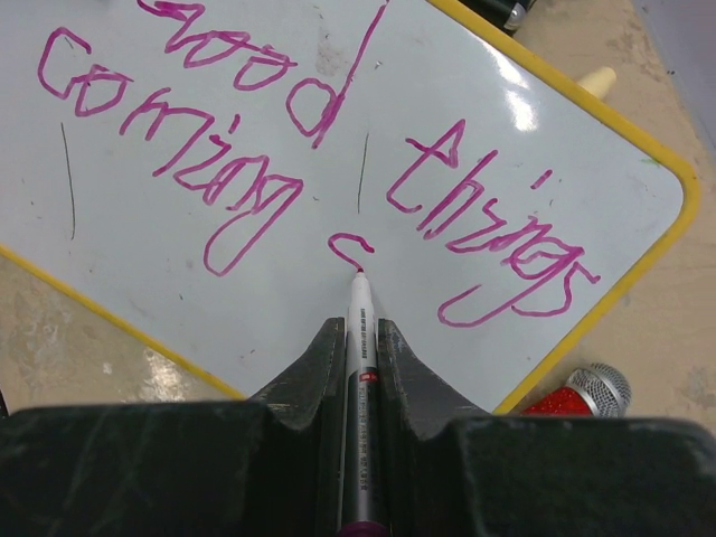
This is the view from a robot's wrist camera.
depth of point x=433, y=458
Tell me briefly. The picture puts point x=433, y=458 at a depth of 3.8 centimeters.
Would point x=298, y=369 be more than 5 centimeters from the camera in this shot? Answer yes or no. Yes
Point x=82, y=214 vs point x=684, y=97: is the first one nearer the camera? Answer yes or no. Yes
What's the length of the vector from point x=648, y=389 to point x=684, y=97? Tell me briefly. Between point x=648, y=389 and point x=684, y=97, the distance is 32.9 centimeters.
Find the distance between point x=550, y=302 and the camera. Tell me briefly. The distance from the camera to point x=550, y=302 is 18.7 centimeters.
